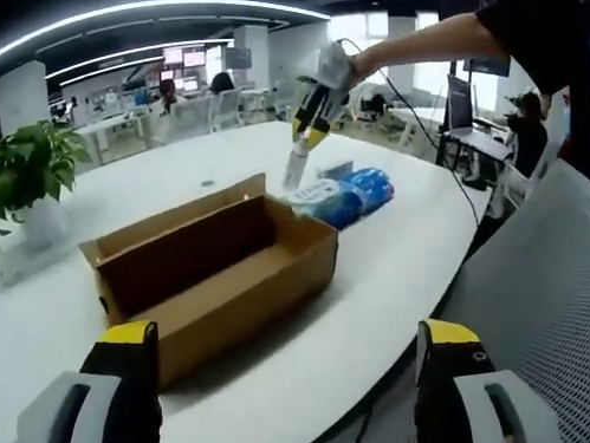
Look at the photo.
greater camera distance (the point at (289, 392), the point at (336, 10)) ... The point at (336, 10).
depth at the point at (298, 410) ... 20.5 cm.
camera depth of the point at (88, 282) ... 32.1 cm.
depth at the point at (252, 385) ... 22.7 cm.
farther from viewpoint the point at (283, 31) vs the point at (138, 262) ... The point at (283, 31).
